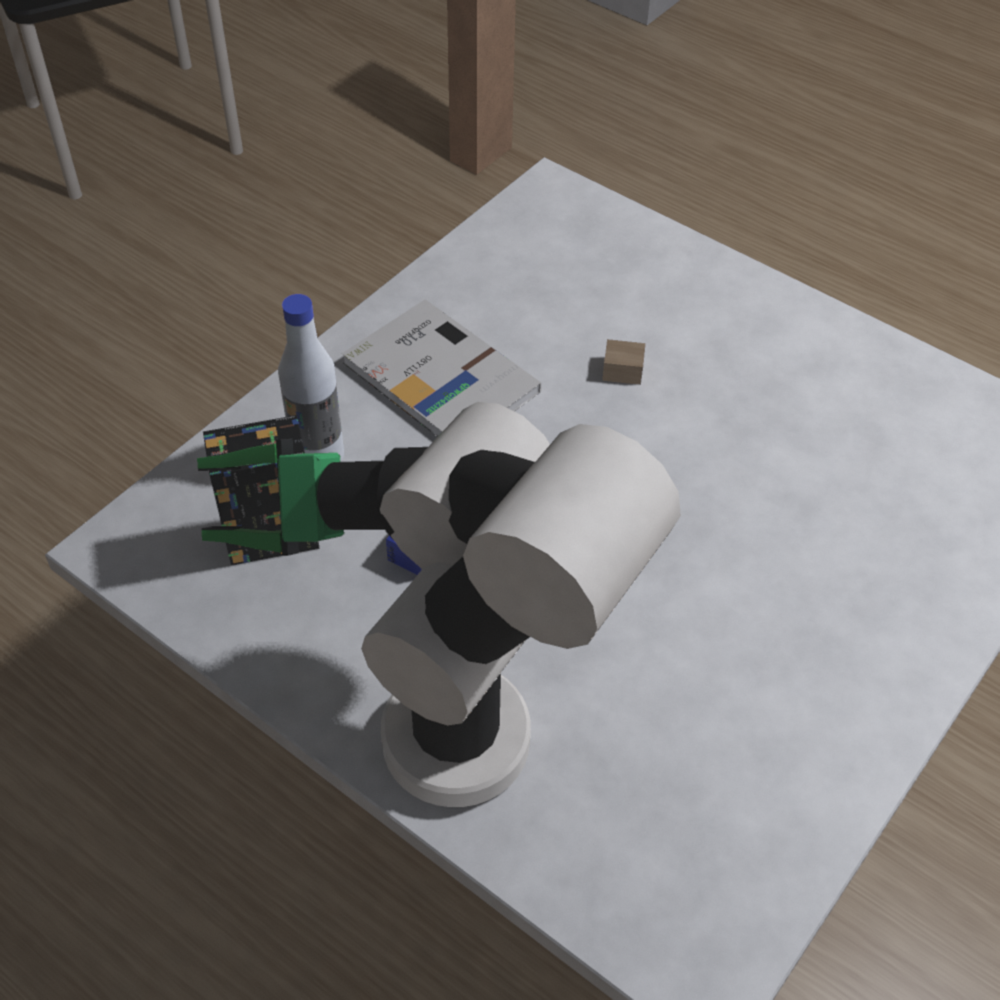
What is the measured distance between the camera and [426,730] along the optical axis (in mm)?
1230

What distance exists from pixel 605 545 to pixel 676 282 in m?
0.902

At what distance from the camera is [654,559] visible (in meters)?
1.455

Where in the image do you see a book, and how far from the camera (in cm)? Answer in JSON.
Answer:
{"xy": [437, 368], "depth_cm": 160.8}

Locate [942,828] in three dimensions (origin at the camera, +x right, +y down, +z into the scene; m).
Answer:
(0.684, 0.508, 2.080)

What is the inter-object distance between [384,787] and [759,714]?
0.377 metres

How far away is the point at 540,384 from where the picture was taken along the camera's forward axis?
159.7cm

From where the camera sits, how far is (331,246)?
2921mm

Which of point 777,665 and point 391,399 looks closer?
point 777,665

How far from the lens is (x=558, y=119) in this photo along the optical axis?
3.223 meters

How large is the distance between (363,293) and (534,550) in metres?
2.018

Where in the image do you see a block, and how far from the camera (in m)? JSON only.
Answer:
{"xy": [624, 361], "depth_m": 1.601}

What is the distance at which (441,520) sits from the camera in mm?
1105

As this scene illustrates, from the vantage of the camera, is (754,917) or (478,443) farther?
(754,917)

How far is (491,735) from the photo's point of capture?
49.37 inches

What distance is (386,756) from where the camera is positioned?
4.177 feet

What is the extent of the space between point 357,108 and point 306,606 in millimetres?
2117

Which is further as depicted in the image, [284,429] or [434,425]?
[434,425]

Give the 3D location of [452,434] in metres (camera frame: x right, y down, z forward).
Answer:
(-0.040, -0.056, 1.146)
